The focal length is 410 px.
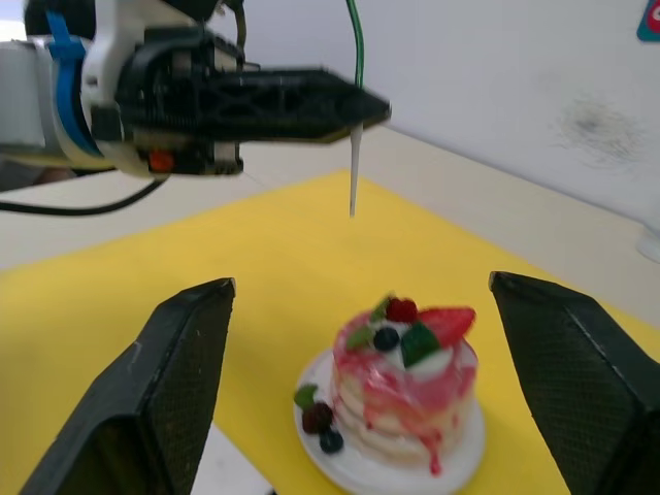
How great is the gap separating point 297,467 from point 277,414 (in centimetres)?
3.9

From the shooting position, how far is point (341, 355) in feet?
0.762

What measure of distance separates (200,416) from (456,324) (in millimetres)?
178

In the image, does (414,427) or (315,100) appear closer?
(315,100)

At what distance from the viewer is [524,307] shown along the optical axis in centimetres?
8.7

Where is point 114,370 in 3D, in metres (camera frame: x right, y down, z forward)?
(-0.034, 0.020, 0.063)

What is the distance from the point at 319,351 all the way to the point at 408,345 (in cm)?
11.3

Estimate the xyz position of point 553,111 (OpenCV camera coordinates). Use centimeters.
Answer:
(35.9, -21.6, 63.4)

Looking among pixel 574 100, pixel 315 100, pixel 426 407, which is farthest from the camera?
pixel 574 100

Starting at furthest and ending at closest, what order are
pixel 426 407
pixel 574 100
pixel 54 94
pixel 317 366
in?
pixel 574 100
pixel 317 366
pixel 426 407
pixel 54 94

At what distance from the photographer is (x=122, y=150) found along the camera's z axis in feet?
0.542

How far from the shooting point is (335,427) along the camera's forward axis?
242 mm

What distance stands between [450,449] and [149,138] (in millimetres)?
227

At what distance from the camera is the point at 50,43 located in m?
0.167

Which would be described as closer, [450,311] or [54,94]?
[54,94]

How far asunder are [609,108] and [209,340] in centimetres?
69.3

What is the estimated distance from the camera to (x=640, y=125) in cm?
55.3

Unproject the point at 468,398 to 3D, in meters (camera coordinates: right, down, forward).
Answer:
(0.077, 0.084, 0.220)

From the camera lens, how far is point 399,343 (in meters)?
0.221

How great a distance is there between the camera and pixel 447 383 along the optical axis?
0.212 meters

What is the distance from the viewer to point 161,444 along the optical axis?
0.199 ft

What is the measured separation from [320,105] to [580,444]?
0.124 metres

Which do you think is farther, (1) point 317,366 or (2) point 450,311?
(1) point 317,366
